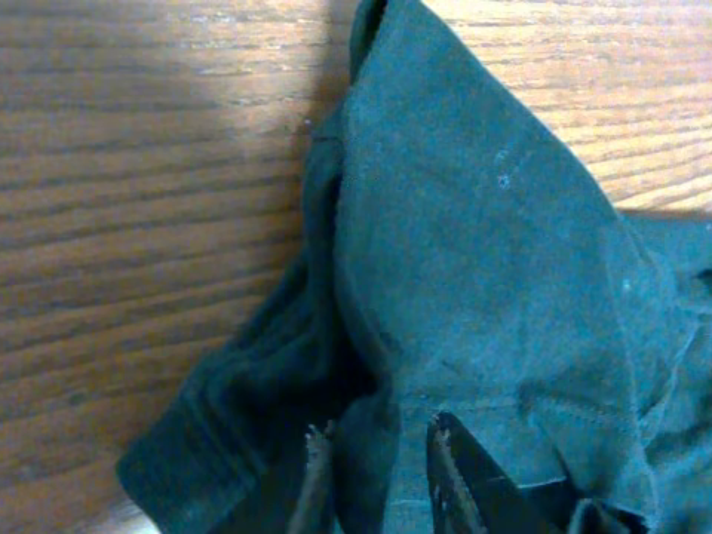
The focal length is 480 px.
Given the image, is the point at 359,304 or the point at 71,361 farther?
the point at 359,304

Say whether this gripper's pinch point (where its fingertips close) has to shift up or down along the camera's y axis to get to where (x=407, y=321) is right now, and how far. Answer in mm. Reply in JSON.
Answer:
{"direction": "up", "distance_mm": 20}

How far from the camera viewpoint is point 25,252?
0.091 m

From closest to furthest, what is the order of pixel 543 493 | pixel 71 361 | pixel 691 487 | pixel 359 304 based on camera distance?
pixel 71 361 → pixel 359 304 → pixel 543 493 → pixel 691 487

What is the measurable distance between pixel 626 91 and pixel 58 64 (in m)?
0.178

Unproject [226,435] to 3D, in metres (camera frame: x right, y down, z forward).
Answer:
(-0.026, 0.034, 0.100)

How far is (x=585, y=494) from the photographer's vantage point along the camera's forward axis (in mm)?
140

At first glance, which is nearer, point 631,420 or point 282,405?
point 282,405

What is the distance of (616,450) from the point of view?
0.143 m

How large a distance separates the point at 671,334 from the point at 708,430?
40 mm

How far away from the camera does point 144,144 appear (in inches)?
3.96

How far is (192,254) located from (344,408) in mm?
49

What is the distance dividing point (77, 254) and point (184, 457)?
1.75 inches

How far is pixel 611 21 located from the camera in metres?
0.171

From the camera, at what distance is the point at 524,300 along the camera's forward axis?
0.136 meters

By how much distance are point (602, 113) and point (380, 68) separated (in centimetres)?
9.5

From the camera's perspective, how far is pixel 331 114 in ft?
0.383

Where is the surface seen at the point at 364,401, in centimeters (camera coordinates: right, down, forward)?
(0.2, 3.2, 11.4)

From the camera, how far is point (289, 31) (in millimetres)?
116

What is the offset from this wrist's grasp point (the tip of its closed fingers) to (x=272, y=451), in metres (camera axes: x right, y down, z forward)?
(-0.022, 0.005, 0.007)

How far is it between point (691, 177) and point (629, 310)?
7.6 cm

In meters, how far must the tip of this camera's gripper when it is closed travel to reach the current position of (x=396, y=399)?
0.024

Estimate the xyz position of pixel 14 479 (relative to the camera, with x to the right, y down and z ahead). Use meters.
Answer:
(-0.061, 0.038, 0.089)

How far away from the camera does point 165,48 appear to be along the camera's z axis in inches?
4.07

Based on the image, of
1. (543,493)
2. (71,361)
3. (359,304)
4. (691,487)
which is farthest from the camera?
(691,487)

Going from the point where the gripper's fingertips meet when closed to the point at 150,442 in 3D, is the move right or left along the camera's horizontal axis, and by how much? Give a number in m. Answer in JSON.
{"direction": "left", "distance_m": 0.044}

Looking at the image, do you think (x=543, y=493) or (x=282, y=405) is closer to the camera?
(x=282, y=405)
